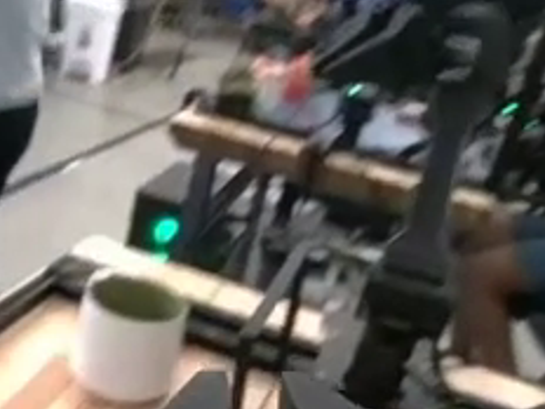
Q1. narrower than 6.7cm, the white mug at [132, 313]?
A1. No

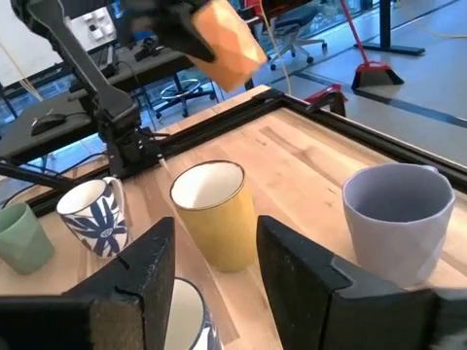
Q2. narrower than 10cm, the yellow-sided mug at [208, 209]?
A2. Yes

